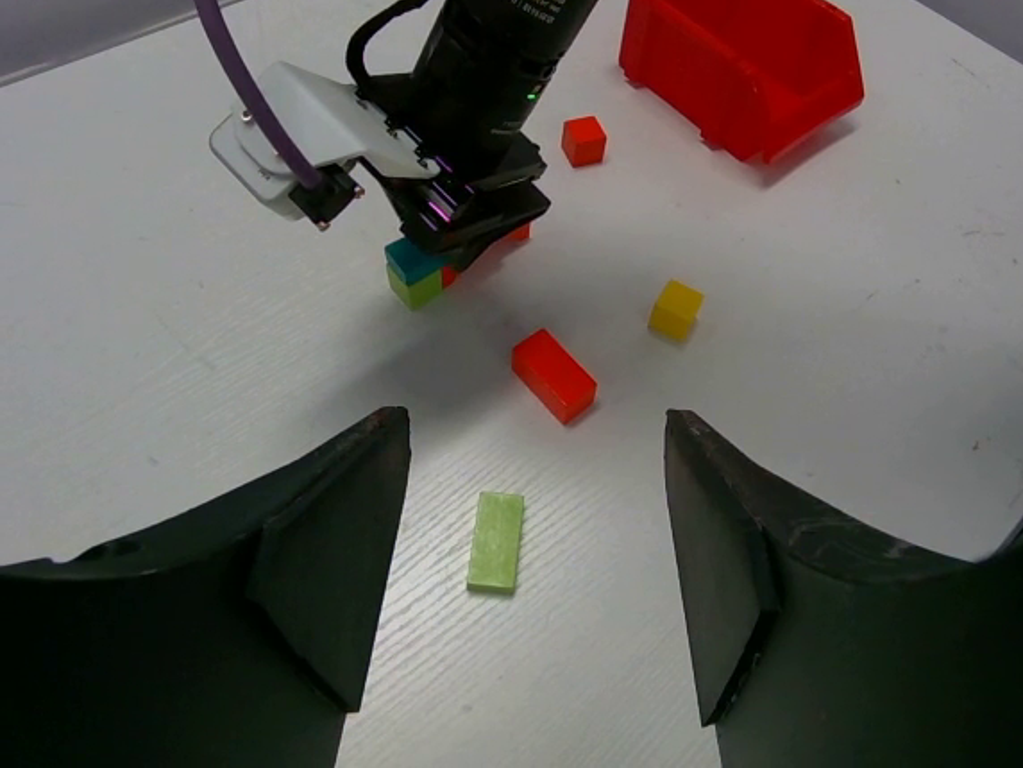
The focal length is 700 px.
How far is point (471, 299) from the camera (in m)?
0.461
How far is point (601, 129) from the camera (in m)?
0.518
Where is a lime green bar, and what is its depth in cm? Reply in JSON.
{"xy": [496, 541], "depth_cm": 36.8}
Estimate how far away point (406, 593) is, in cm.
36.2
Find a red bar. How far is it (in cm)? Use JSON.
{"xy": [555, 375], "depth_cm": 41.0}
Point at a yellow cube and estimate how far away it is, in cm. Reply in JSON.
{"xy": [675, 308], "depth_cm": 44.2}
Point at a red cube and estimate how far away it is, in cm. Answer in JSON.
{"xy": [583, 140], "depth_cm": 51.3}
